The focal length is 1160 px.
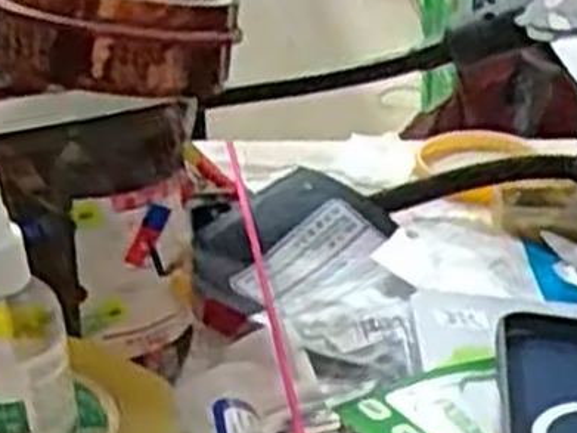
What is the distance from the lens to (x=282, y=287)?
54.4cm

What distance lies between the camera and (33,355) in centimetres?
37.5

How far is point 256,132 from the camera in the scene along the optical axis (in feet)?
2.389

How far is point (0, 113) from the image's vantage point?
0.436 metres

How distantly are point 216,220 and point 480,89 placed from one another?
15.10 inches

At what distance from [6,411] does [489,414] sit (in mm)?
157

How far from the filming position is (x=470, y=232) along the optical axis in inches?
23.24

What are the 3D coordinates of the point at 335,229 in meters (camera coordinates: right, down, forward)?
(0.024, 0.007, 0.576)

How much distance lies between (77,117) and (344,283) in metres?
0.167

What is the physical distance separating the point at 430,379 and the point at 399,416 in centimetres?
2.8

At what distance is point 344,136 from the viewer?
743 mm

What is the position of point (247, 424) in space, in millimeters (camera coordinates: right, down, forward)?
(-15, 75, 419)

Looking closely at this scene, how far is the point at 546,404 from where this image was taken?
40.1 cm

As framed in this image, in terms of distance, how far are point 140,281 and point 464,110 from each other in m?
0.492

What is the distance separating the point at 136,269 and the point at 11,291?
0.298 feet

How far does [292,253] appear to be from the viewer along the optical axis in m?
0.562

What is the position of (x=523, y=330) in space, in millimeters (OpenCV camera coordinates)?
(90, 44, 441)

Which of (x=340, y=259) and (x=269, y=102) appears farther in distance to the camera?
(x=269, y=102)

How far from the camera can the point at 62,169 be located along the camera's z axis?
0.436 m
